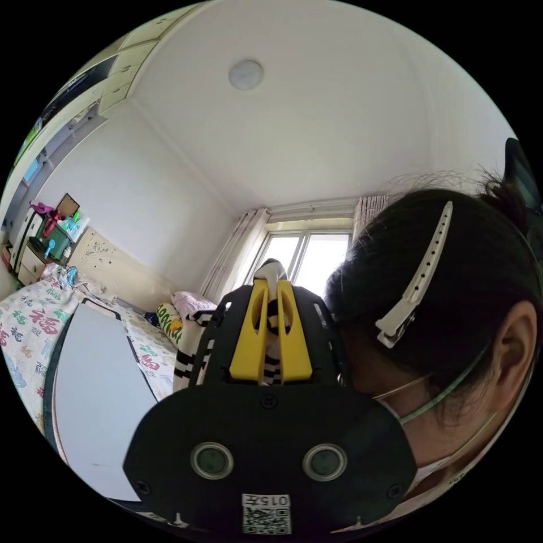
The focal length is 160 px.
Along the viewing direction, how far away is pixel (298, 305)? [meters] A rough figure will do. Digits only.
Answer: 0.10
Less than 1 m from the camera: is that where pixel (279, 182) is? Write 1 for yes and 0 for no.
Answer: 0
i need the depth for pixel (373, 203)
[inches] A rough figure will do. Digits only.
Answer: 77
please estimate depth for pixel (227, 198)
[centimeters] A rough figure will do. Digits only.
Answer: 338
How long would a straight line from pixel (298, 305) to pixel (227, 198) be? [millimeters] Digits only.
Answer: 3916
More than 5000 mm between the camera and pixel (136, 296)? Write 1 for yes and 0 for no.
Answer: 0
